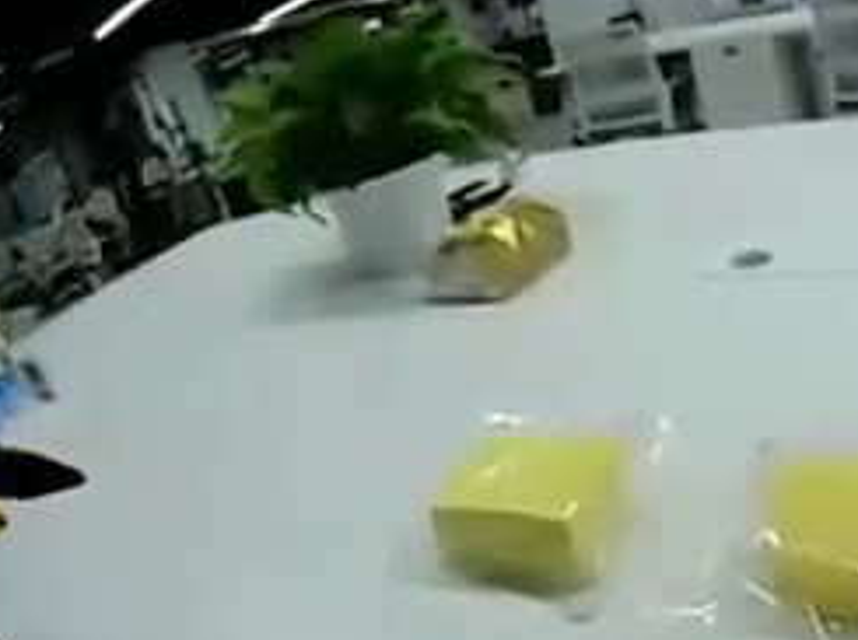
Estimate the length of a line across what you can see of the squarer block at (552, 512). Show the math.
Actual size ≈ 9.4 cm
Edge pixels: (436, 503), (621, 518)
Apparent size = √((621 - 436)² + (518 - 503)²) = 186 px
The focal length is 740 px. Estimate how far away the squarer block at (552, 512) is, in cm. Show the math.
Depth = focal length × actual size / apparent size = 740 × 9.4 / 186 = 37.4 cm
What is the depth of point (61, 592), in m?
0.495
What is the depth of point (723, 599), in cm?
31.3
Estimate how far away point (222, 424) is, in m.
0.677
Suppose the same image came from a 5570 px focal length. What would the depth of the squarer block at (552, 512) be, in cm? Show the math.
Depth = focal length × actual size / apparent size = 5570 × 9.4 / 186 = 281.5 cm
